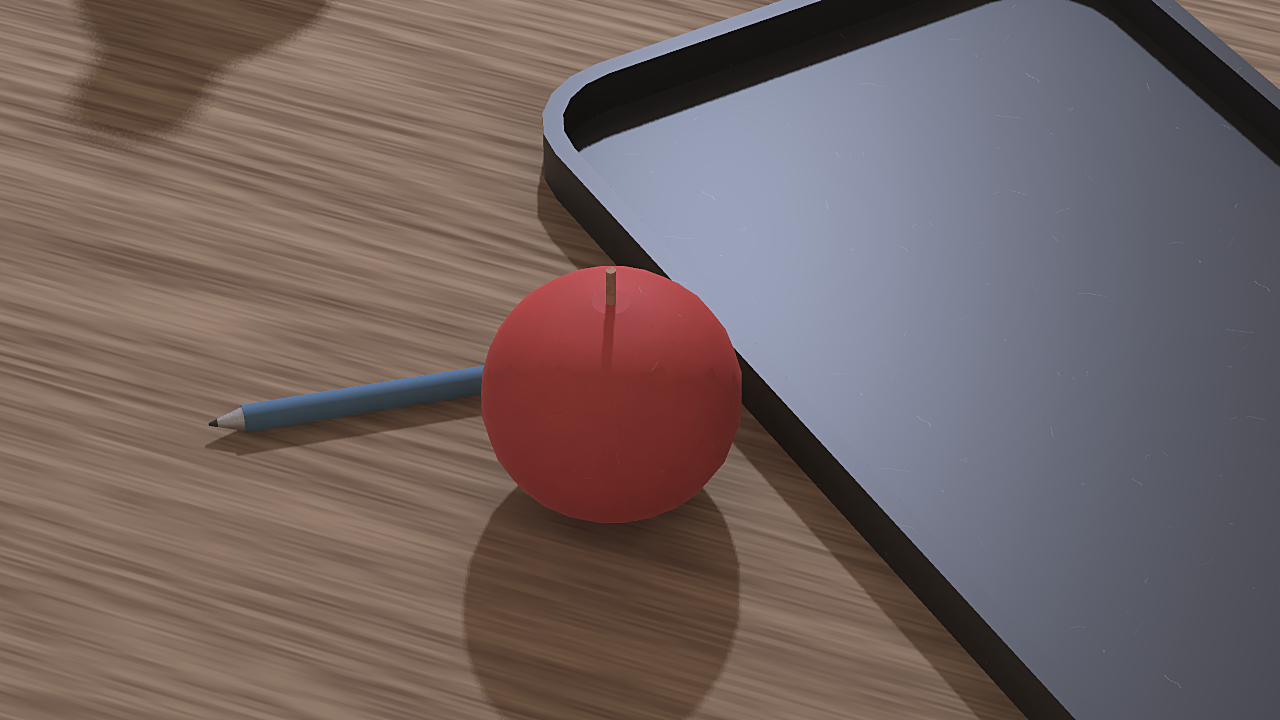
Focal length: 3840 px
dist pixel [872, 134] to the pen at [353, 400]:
0.18 meters.
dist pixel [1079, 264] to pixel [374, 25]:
0.23 meters.
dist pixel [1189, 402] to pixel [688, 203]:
0.15 meters.
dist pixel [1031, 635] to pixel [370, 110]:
0.28 meters.
